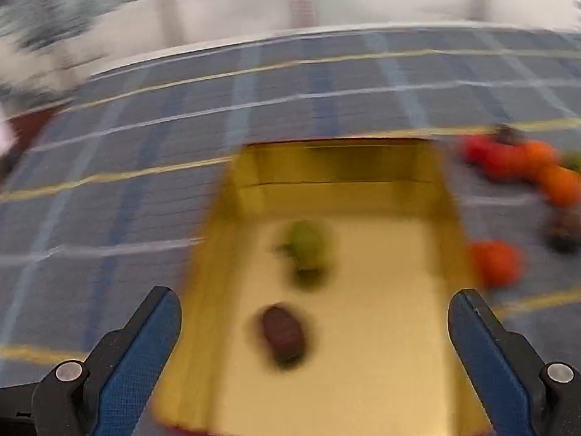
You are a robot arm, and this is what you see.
Q1. Does the width of the dark brown fruit near (282, 328) exceed 10 millimeters? Yes or no?
A1. Yes

Q2. How far is the green fruit near (307, 247) located from the blue-grey plaid cloth near (110, 175)?
A2. Around 269 millimeters

Q3. Camera-to-green fruit near (307, 247) range?
A3. Around 266 millimeters

Q4. which one closer to camera, the blue-grey plaid cloth near (110, 175) or the orange fruit near (497, 260)?
A4. The orange fruit

